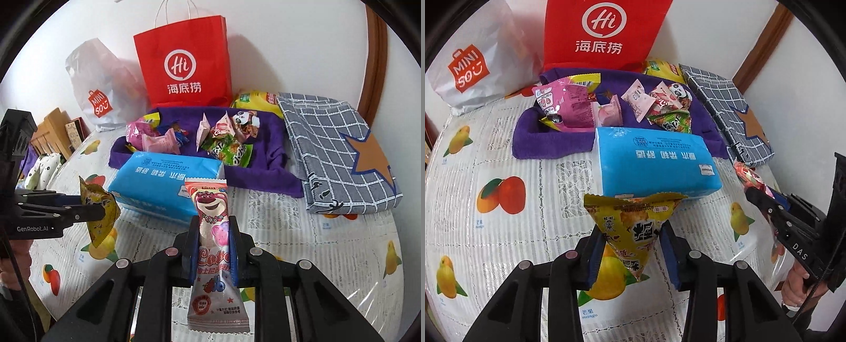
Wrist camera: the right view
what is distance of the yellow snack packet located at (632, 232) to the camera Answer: 0.101 m, roughly.
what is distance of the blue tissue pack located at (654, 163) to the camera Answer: 0.166 m, roughly.
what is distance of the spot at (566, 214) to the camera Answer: 0.176 m, roughly.
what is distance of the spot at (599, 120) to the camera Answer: 0.195 m, roughly.
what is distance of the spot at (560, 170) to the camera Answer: 0.198 m, roughly.
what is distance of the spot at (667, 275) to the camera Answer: 0.170 m, roughly.
